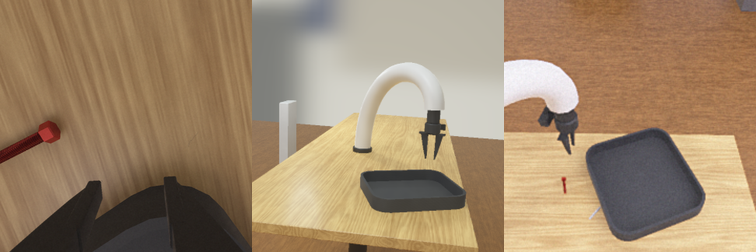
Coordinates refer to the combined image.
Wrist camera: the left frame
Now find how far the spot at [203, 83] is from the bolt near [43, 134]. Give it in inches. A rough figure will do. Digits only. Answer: 4
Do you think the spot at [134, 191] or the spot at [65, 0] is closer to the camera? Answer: spot at [65, 0]
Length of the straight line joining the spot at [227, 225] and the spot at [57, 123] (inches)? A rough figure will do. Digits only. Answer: 5
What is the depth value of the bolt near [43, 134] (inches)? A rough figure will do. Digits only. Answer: 7
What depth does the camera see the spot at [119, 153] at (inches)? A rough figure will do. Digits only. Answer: 7
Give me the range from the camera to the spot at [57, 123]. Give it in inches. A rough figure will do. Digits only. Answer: 7
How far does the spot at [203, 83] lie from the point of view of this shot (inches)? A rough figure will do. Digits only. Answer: 6
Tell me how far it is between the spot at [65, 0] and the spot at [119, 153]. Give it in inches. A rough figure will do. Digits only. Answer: 4
